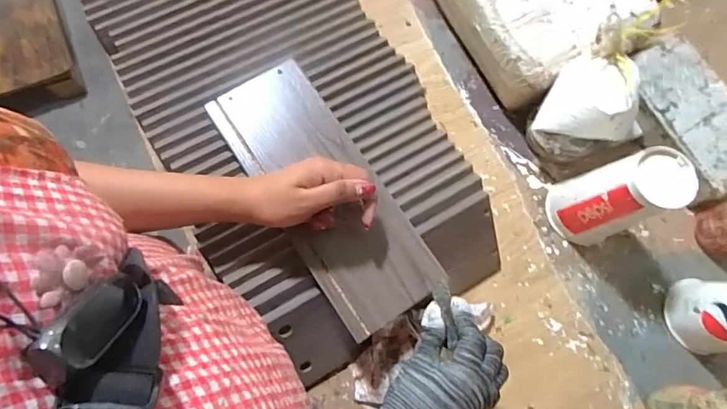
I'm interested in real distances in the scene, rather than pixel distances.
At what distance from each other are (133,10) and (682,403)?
0.77 metres

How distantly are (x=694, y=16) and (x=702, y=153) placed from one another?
0.24 metres

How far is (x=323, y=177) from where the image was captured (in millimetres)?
435

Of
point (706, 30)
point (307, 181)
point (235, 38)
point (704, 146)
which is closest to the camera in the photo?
point (307, 181)

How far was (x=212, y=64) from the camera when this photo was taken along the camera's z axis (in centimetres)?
55.9

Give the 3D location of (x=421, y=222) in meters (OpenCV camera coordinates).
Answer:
(0.062, 0.019, 0.536)

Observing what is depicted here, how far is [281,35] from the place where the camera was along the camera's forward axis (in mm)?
581

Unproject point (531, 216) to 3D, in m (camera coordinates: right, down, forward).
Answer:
(0.223, 0.015, 0.659)

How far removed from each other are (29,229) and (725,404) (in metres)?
0.62

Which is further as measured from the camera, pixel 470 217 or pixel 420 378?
pixel 470 217

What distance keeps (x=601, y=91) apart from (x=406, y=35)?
10.95 inches

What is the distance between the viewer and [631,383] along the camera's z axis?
2.046 feet

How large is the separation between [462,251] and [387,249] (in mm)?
110

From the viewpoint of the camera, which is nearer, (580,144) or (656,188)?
(656,188)

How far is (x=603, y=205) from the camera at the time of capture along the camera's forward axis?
1.808 feet

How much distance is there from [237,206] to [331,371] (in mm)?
248

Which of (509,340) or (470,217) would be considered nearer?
(470,217)

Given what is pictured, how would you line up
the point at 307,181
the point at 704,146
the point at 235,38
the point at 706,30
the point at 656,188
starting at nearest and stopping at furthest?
the point at 307,181
the point at 656,188
the point at 235,38
the point at 704,146
the point at 706,30

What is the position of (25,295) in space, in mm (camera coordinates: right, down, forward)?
(-152, 41, 206)

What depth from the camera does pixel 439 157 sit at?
557mm

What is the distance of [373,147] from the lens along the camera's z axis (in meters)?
0.55

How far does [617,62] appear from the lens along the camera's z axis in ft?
1.87

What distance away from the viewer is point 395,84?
0.57 m
